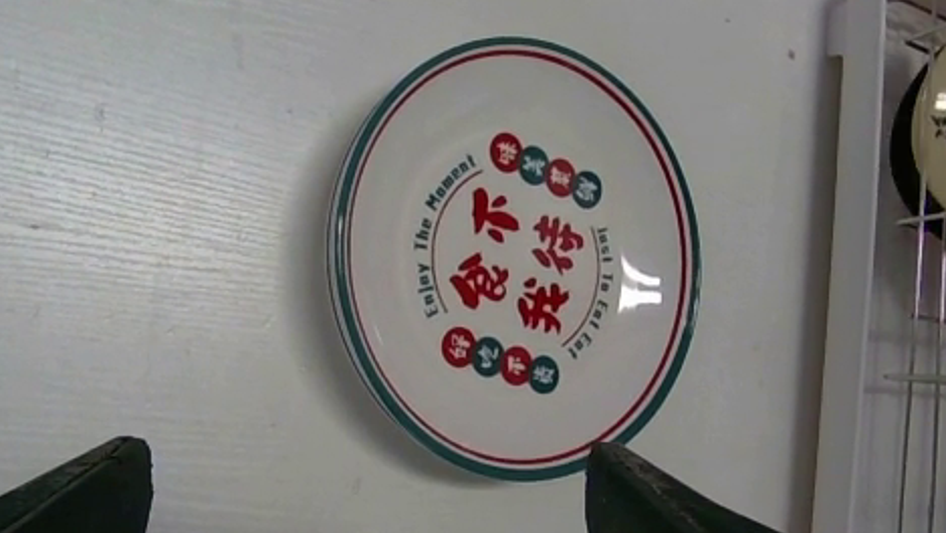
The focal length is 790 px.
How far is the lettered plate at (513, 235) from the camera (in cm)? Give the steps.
True size ≈ 19.6 cm
Opposite edges: (514, 39), (514, 477)
Size in pixels = 477 − 39 = 438 px
Depth = focal length × true size ÷ size in pixels = 790 × 19.6 ÷ 438 = 35.4 cm
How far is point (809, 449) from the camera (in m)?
0.49
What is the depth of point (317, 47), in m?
0.35
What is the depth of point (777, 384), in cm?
47.7
